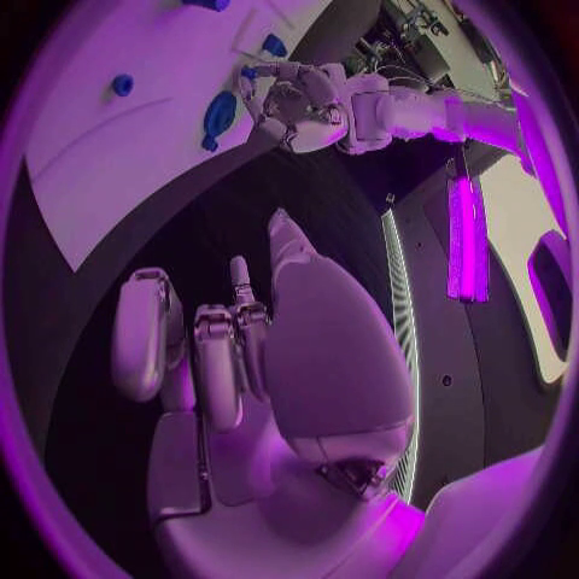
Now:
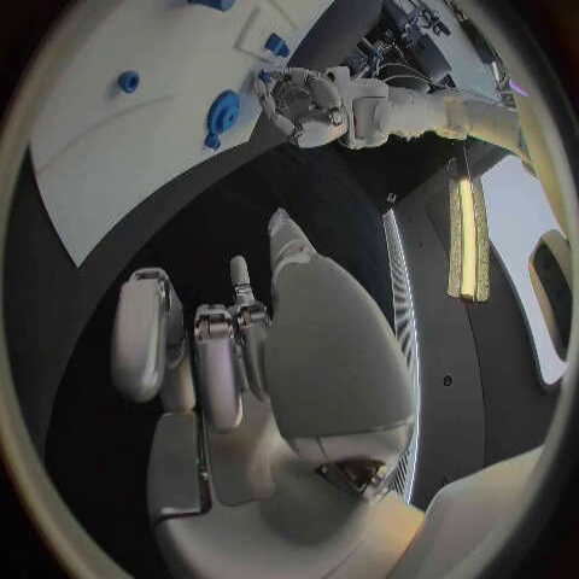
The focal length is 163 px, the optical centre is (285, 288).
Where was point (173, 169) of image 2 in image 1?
[171, 171]
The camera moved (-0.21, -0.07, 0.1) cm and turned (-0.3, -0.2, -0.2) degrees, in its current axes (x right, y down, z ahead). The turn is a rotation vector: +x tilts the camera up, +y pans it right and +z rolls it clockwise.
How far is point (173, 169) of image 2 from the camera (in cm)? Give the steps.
In image 1: (171, 171)
Lens distortion: too large to triangulate
Depth ≈ 17.8 cm
